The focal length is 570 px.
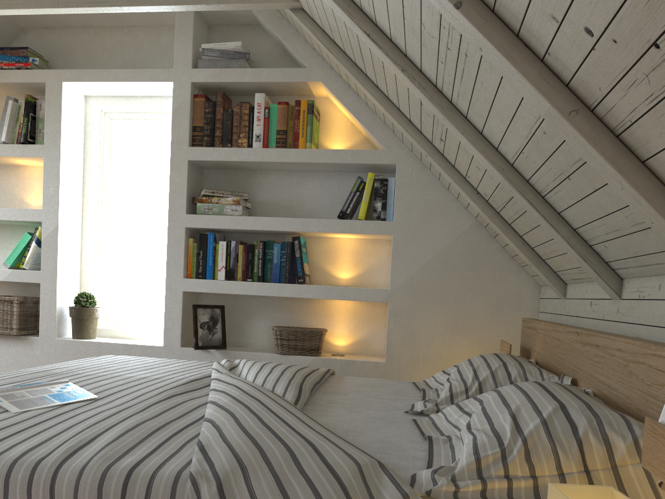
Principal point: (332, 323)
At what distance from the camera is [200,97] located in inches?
113

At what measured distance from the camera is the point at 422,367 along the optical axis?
8.91 feet

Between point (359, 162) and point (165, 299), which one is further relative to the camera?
point (165, 299)

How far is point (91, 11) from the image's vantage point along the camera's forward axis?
236 cm

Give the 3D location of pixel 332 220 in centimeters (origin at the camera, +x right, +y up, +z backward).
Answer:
(0, 50, -275)

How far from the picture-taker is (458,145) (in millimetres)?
1890

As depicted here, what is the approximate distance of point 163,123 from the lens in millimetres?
3180

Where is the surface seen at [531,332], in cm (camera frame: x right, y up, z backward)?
(77, -4, -222)

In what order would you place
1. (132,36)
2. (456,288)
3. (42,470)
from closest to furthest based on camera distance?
(42,470) < (456,288) < (132,36)

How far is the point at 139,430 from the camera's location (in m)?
1.18

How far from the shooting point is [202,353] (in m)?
2.88

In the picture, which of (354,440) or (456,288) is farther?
(456,288)

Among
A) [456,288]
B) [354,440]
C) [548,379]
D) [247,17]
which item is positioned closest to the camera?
[354,440]

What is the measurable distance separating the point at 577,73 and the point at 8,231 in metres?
3.22

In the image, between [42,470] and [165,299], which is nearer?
[42,470]

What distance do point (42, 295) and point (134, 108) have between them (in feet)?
3.72

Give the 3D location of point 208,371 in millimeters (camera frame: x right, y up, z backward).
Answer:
(-433, -168, -1988)

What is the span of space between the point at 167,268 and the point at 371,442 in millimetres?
1944

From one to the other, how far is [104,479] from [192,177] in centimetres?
222

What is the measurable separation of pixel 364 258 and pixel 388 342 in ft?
1.58

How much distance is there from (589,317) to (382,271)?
1.26 metres

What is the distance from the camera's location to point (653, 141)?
0.89 meters

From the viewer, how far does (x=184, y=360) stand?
2393 millimetres
